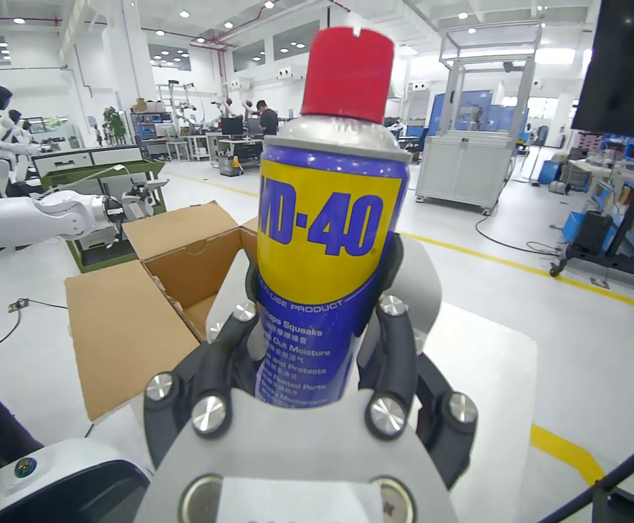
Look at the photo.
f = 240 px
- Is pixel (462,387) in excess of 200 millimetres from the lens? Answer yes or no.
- yes
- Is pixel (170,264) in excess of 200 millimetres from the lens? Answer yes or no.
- yes
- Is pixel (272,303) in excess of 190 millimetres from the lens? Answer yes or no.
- no
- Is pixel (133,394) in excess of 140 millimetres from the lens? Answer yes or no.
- yes
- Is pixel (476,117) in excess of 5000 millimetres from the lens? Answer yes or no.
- no
